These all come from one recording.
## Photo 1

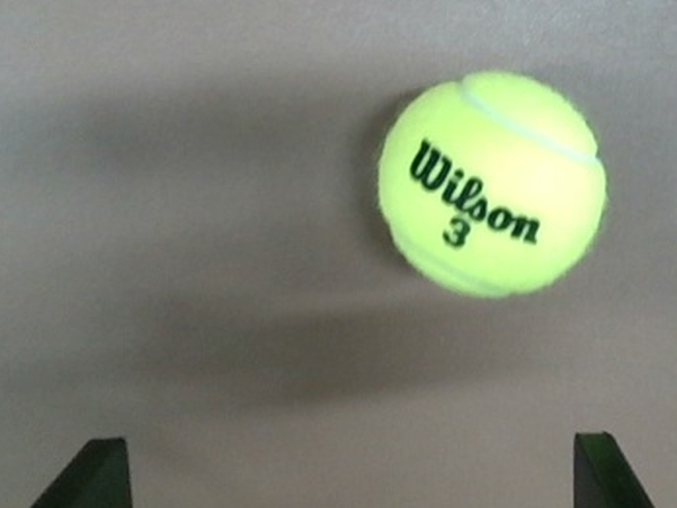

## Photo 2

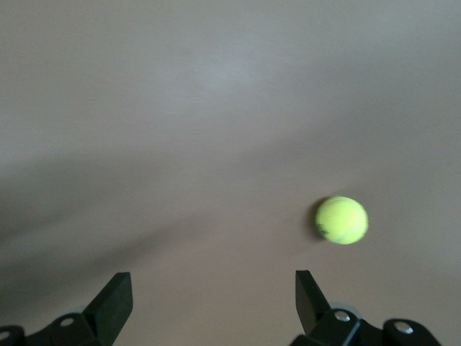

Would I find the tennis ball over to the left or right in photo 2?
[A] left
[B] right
[B] right
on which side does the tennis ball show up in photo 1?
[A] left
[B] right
[B] right
